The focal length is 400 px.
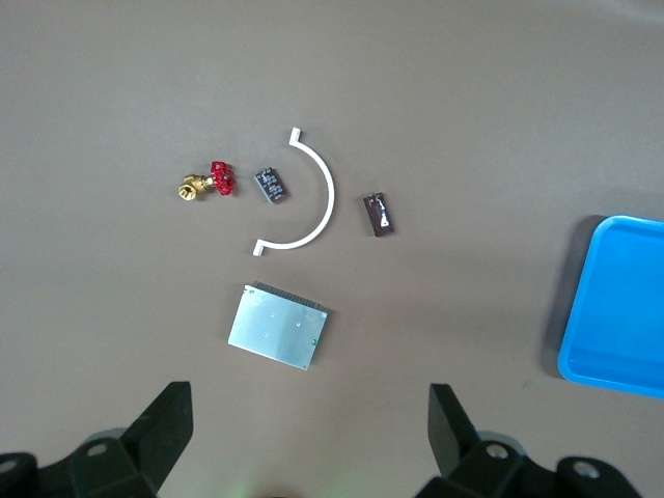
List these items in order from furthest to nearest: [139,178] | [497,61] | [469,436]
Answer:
[139,178] → [497,61] → [469,436]

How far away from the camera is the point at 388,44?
0.58 meters

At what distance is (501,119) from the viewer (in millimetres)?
589

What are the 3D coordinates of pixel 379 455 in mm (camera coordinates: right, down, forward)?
(74, 342, 676)

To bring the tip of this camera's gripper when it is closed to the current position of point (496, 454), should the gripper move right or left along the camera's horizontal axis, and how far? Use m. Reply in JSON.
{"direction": "right", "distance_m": 0.052}

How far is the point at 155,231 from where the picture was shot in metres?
0.63

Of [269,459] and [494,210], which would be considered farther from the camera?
[269,459]

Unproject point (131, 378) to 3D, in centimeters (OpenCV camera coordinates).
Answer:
(-34.1, 20.8, 66.7)

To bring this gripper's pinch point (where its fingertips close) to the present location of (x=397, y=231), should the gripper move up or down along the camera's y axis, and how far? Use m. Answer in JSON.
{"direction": "up", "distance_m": 0.095}

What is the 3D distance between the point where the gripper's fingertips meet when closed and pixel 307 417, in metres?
0.55

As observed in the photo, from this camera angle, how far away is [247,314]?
0.61 metres

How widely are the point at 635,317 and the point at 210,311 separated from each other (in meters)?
0.67

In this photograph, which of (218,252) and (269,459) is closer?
(218,252)

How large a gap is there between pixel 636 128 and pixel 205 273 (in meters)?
0.68

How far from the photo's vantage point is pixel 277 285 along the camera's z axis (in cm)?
63.7

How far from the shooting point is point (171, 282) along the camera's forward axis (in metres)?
0.64

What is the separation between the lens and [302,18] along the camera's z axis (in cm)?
57.5

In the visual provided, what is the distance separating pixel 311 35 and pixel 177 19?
197 mm

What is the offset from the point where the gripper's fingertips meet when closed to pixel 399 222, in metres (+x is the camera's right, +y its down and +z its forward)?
(0.109, -0.110, 0.452)

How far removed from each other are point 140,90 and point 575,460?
676 millimetres

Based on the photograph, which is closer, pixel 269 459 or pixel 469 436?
pixel 469 436

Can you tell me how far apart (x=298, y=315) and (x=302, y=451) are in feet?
0.83

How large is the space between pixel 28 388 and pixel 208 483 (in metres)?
0.34

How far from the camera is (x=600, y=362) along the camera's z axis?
25.00 inches

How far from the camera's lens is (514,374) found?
0.65 meters

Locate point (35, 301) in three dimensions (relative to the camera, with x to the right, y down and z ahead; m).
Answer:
(-0.489, 0.078, 0.651)

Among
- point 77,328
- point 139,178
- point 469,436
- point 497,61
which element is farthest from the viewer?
point 77,328
